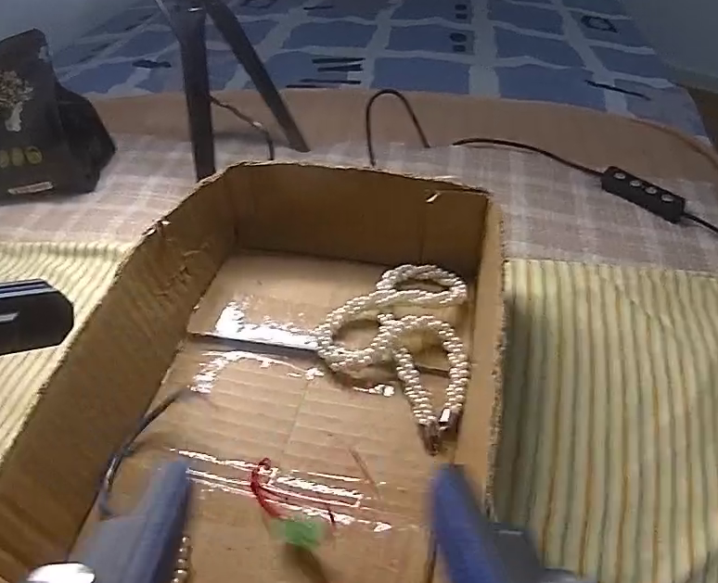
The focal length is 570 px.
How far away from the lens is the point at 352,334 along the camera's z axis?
11.71 inches

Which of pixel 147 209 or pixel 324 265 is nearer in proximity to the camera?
pixel 324 265

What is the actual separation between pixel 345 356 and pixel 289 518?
86mm

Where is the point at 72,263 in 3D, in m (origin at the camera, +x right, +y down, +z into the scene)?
(-0.200, -0.021, 0.366)

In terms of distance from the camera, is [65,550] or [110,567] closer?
[110,567]

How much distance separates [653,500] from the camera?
0.736 ft

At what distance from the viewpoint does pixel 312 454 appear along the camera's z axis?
0.823 feet

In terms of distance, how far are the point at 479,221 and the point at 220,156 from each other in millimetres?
256

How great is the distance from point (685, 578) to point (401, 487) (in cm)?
13.8

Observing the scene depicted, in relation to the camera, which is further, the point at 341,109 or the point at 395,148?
the point at 341,109

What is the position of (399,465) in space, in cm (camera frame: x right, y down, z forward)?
(1.9, 7.7, 24.5)

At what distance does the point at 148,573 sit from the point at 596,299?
299 millimetres

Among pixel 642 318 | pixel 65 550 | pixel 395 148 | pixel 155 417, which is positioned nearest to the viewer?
pixel 65 550

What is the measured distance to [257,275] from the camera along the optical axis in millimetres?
337

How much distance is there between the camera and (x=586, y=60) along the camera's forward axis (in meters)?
0.67

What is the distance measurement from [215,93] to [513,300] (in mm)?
402

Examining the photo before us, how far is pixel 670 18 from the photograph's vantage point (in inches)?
51.60

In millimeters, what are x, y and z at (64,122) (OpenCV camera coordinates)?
(-233, -140, 402)

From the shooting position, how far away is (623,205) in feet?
1.30

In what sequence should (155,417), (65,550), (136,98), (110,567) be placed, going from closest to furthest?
1. (110,567)
2. (65,550)
3. (155,417)
4. (136,98)

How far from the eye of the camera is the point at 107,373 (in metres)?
0.25

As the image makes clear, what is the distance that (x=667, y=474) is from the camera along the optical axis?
0.762ft

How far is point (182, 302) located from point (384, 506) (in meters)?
0.16
